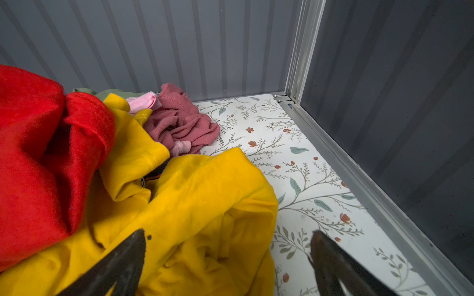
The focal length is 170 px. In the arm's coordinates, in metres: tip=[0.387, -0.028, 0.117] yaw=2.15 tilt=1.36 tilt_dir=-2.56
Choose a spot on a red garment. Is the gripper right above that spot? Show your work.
Red garment: pixel (58, 131)
Spot straight below the gripper: (227, 282)
Offset right in the image ≈ -0.125 m
Offset up in the image ≈ 0.063 m
Image right, in the arm's axes = (cos(yaw), sin(yaw)) = (cos(2.15), sin(2.15)) = (-0.547, 0.837)
Image up, in the arm's axes = (-sin(yaw), cos(yaw)) = (-0.837, -0.547)
Move = offset right × image right + offset up × image up = -0.125 × (-0.547, 0.837) + 0.063 × (-0.837, -0.547) = (0.016, -0.139) m
Goal = tip + move = (0.387, -0.028) + (0.016, -0.139) = (0.403, -0.167) m
Distance to move = √(0.016² + (-0.139)²) = 0.140 m
Lined up (within 0.02 m)? 0.140 ≥ 0.02, so no
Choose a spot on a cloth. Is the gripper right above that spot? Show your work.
Cloth: pixel (147, 101)
Spot straight below the gripper: (227, 282)
Offset right in the image ≈ -0.125 m
Offset up in the image ≈ 0.204 m
Image right, in the arm's axes = (cos(yaw), sin(yaw)) = (cos(2.15), sin(2.15)) = (-0.547, 0.837)
Image up, in the arm's axes = (-sin(yaw), cos(yaw)) = (-0.837, -0.547)
Move = offset right × image right + offset up × image up = -0.125 × (-0.547, 0.837) + 0.204 × (-0.837, -0.547) = (-0.102, -0.216) m
Goal = tip + move = (0.387, -0.028) + (-0.102, -0.216) = (0.285, -0.244) m
Distance to move = √((-0.102)² + (-0.216)²) = 0.239 m
Lined up (within 0.02 m)? 0.239 ≥ 0.02, so no
